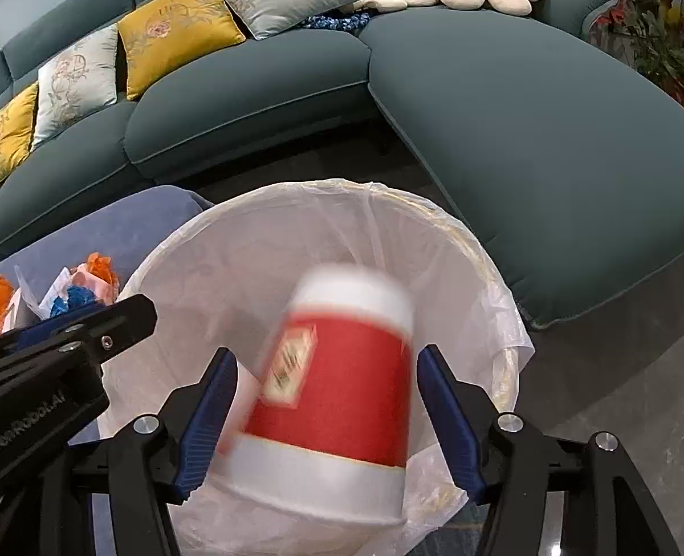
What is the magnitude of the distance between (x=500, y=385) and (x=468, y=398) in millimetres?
78

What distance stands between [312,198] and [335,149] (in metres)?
0.970

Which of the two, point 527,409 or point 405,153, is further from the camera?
point 405,153

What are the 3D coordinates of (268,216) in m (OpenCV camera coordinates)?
(-0.056, -0.046, 0.262)

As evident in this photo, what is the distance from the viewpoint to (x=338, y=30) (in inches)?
33.58

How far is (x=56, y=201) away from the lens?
30.49 inches

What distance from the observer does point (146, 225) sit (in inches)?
15.86

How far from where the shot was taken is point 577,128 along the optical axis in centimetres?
45.5

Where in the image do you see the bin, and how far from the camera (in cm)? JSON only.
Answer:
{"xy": [444, 226], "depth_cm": 21.5}

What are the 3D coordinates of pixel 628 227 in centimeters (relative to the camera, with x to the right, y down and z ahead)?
(39.4, -6.4, 36.3)

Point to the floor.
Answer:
(667, 397)

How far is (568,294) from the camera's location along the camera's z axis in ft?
1.206

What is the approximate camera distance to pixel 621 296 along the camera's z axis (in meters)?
0.383

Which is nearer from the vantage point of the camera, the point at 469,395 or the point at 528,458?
the point at 528,458

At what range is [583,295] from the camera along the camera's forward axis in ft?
1.202

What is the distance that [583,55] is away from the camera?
1.971 feet

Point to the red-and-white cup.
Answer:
(330, 397)

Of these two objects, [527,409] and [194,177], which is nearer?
[527,409]

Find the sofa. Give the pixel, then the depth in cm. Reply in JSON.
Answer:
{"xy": [553, 112], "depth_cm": 48.5}

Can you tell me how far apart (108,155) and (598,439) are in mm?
1063

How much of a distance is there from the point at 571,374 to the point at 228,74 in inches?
43.06
